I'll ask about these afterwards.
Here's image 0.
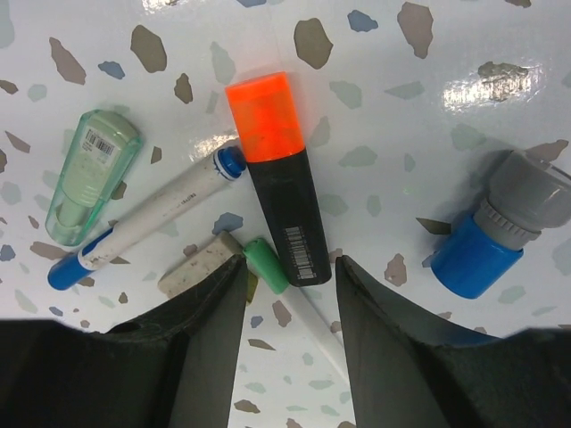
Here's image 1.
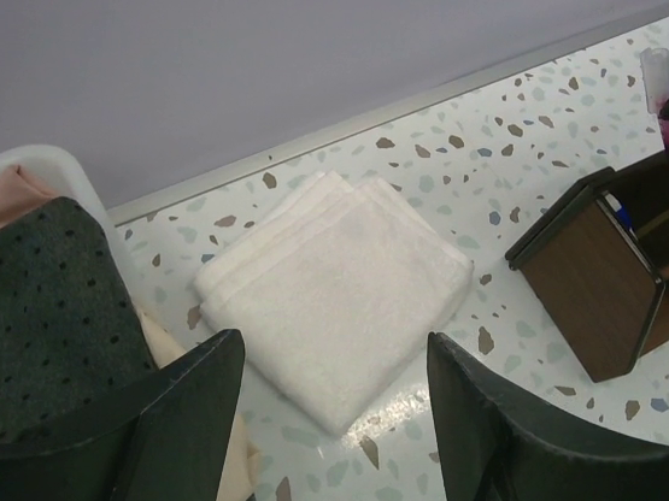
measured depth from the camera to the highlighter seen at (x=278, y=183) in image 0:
156 mm
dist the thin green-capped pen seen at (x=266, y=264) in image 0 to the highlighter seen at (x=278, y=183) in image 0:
51 mm
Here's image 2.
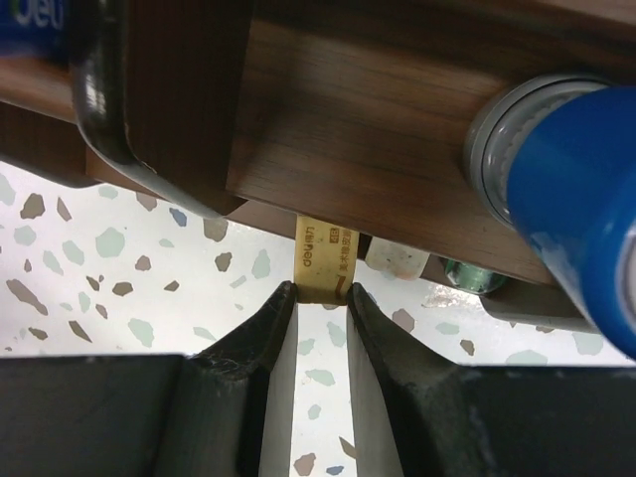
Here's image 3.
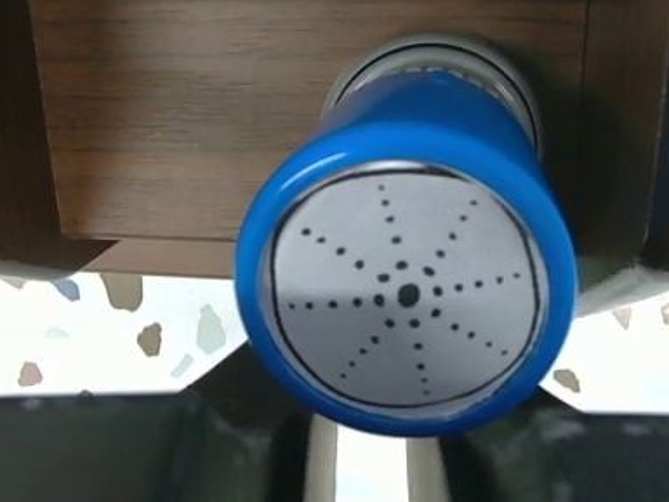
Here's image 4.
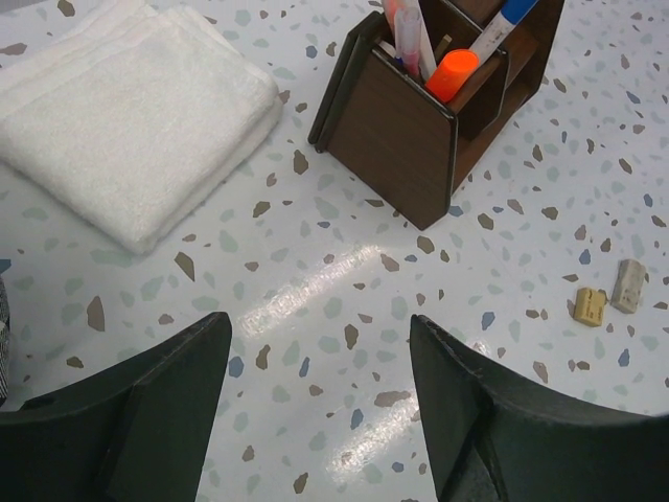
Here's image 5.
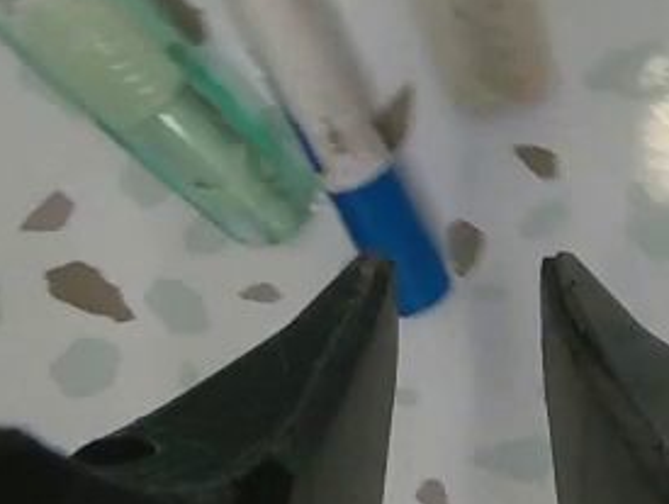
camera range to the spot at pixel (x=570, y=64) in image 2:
80 mm
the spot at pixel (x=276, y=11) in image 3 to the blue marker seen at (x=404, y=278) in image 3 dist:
70 mm
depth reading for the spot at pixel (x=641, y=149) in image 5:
190 mm
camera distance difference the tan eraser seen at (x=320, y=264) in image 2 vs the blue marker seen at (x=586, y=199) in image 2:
88 mm
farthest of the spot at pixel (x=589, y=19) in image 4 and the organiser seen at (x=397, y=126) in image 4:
the spot at pixel (x=589, y=19) in image 4
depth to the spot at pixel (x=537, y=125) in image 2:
68 mm
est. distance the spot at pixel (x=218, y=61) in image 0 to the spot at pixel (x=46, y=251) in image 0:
162 mm
